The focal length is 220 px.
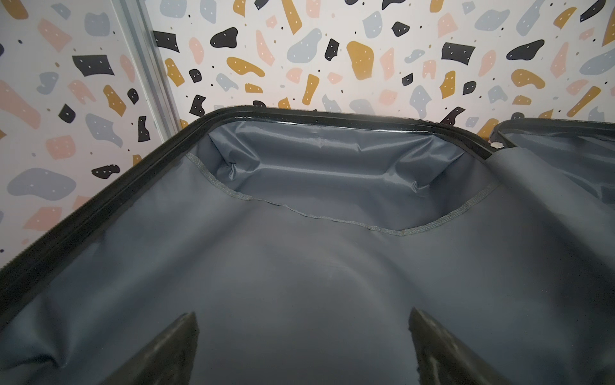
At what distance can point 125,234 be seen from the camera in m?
0.196

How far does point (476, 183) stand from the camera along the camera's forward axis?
0.944 feet

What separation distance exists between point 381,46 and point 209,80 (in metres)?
0.304

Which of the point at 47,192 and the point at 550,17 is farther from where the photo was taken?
the point at 550,17

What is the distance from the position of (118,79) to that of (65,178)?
162mm

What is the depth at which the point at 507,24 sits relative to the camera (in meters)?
0.331

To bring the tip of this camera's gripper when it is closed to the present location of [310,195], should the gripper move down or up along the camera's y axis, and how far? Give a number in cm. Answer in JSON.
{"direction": "up", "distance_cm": 5.8}

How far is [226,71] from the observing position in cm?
38.4

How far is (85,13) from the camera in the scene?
29.2cm

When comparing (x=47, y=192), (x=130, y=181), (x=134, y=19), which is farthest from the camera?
(x=134, y=19)

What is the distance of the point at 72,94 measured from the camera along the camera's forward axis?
280 millimetres

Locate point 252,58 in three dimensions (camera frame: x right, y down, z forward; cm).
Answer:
(-8.8, -22.9, 37.1)

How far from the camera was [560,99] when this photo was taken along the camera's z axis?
383mm

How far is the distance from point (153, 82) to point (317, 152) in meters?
0.315

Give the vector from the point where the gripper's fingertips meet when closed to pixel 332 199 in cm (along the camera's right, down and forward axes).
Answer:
(5.0, -5.2, 27.5)

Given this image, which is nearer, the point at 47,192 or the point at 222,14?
the point at 47,192

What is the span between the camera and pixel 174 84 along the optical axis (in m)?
0.400

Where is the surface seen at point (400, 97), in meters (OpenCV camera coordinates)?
(0.177, -0.177, 0.395)

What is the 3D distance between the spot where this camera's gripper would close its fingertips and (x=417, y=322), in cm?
4.7

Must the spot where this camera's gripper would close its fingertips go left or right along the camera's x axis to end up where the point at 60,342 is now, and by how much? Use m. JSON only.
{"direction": "left", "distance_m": 0.164}

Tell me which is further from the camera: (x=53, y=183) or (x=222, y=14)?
(x=222, y=14)

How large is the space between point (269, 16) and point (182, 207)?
0.998 feet

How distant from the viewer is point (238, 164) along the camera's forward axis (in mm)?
389

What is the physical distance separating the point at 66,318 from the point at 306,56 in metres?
0.411

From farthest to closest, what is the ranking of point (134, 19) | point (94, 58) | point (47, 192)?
1. point (134, 19)
2. point (94, 58)
3. point (47, 192)

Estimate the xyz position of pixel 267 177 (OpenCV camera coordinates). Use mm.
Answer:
(-66, -39, 393)

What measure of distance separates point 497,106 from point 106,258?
0.600 metres
